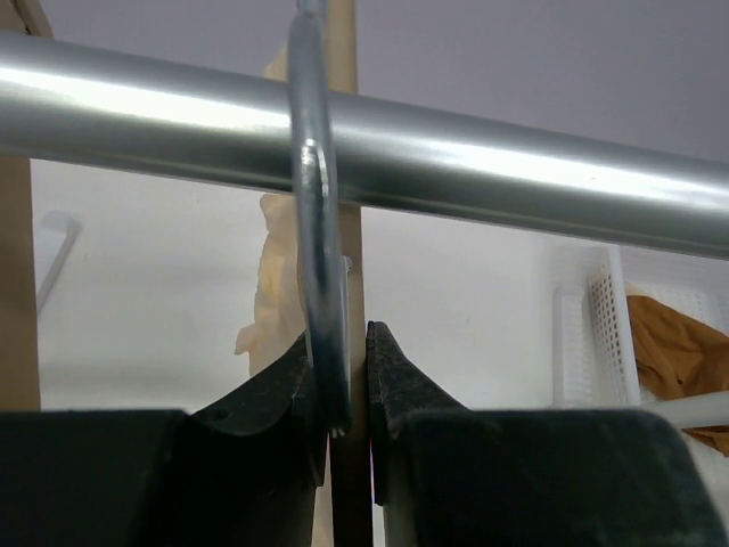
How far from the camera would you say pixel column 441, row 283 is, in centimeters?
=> 57.8 centimetres
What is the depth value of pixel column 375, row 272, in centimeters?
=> 56.7 centimetres
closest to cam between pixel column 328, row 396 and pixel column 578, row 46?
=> pixel column 328, row 396
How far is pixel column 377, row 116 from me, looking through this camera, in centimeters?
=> 8.4 centimetres
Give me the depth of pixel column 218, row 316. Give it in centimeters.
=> 51.4 centimetres
